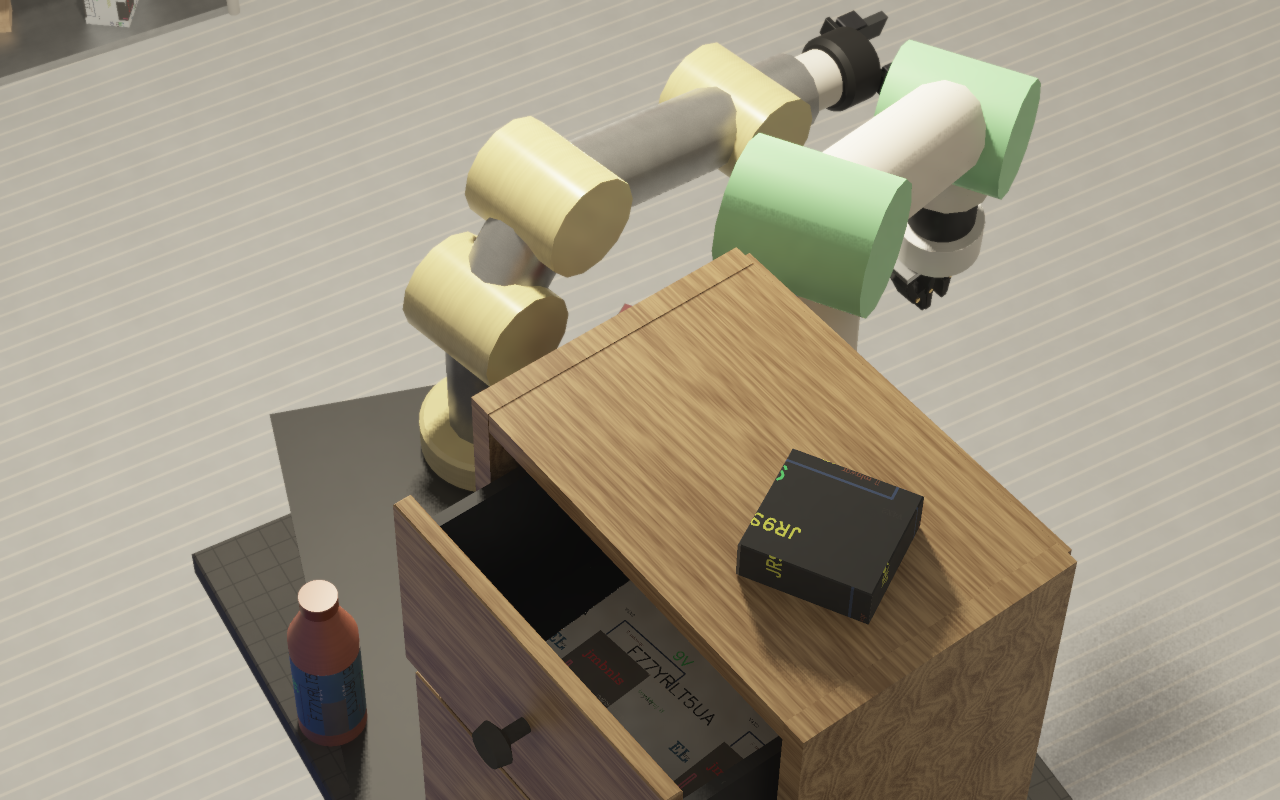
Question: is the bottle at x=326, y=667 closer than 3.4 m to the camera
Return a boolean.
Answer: true

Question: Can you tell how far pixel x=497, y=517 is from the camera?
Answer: ~1.65 m

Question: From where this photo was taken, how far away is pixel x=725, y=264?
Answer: ~1.69 m

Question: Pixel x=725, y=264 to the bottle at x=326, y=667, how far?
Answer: ~0.65 m

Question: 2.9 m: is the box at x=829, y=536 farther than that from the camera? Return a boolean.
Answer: false

